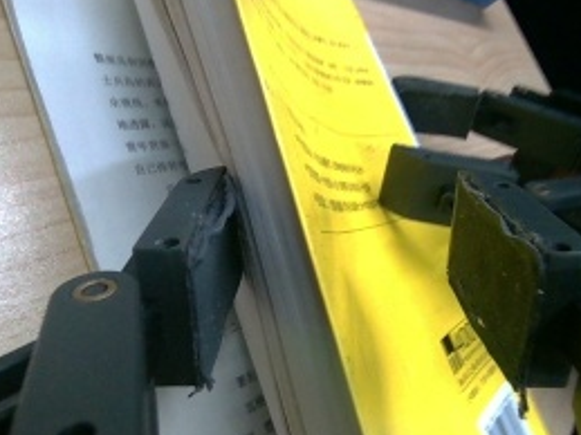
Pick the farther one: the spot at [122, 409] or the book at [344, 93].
book at [344, 93]
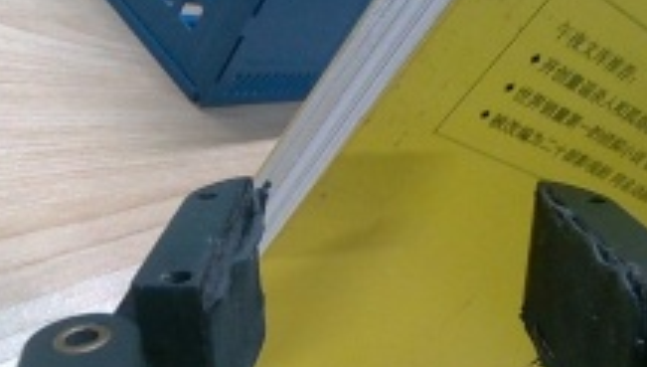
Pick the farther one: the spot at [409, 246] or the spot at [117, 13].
spot at [117, 13]
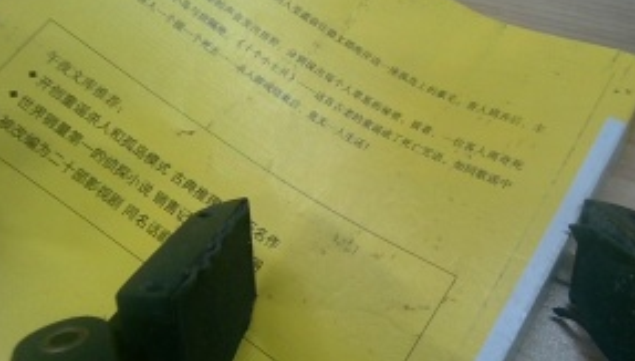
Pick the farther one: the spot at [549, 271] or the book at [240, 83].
book at [240, 83]
